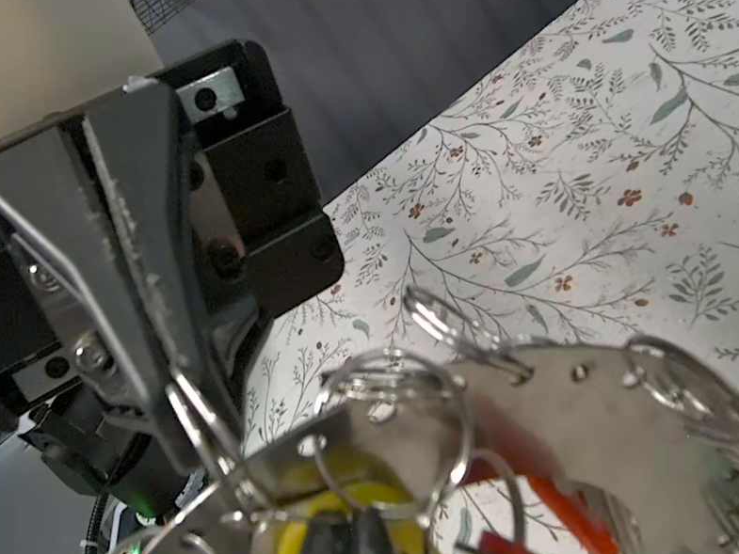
distance camera to pixel (40, 489) = 70.3 cm.
spatial distance pixel (24, 287) to pixel (354, 240) = 50.4 cm.
pixel (717, 59) camera distance = 49.4 cm.
lens-to-pixel (158, 243) distance = 10.8 cm.
greater camera distance (pixel (24, 287), pixel (345, 67)) = Pixel (345, 67).
camera depth of pixel (354, 240) = 64.8 cm.
